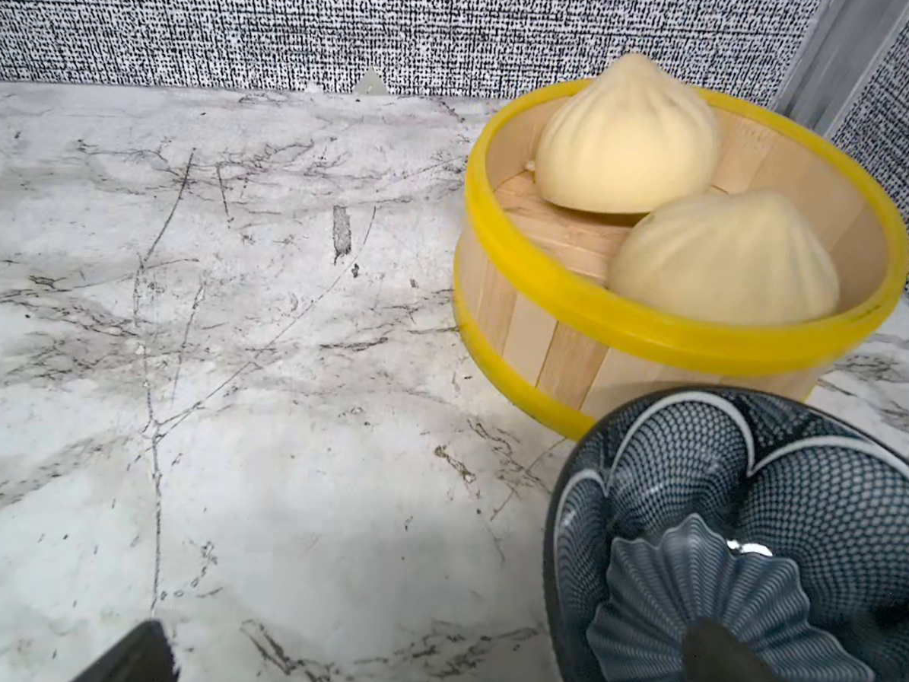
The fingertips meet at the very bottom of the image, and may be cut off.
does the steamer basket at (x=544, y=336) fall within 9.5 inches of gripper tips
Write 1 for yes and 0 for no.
1
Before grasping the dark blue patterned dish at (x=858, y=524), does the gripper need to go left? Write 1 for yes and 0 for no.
0
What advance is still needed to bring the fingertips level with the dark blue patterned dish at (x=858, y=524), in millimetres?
40 millimetres.
